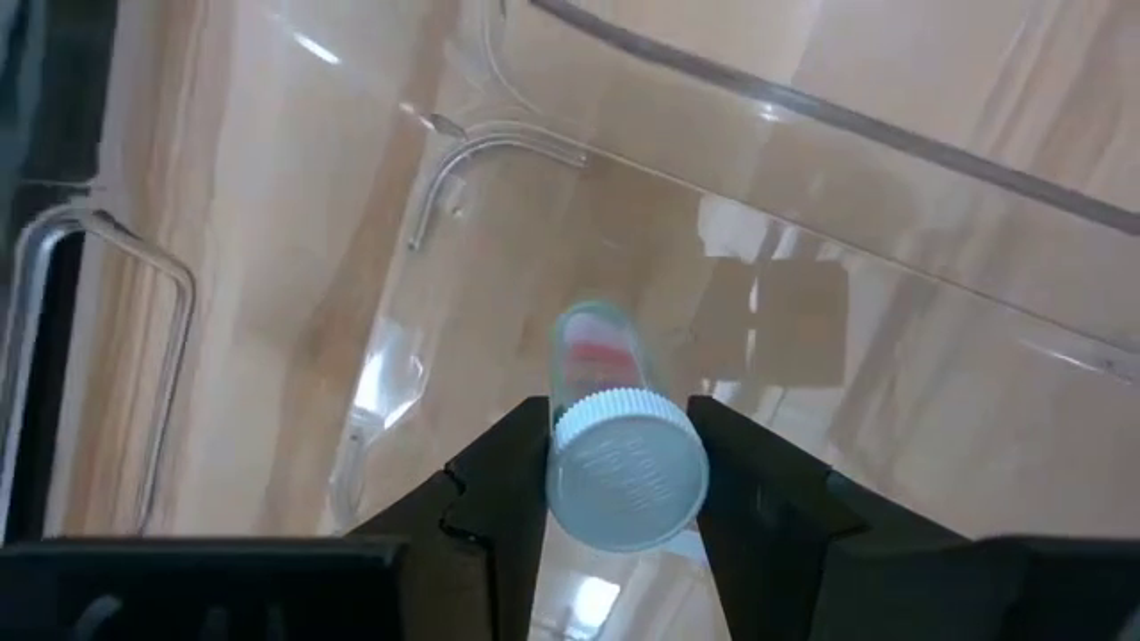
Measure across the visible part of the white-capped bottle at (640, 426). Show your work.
Actual size ≈ 2.2 cm
Opposite edges: (551, 426), (693, 426)
Size in the image = 693 - 551 = 142 px
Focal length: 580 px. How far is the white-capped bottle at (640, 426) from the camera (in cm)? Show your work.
Distance from the camera = focal length × actual size / size in the image = 580 × 2.2 / 142 = 9.0 cm
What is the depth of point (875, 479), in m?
0.164
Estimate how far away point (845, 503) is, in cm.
6.6
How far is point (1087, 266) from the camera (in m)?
0.145
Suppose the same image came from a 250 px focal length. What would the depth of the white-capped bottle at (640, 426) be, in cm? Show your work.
Distance from the camera = focal length × actual size / size in the image = 250 × 2.2 / 142 = 3.9 cm
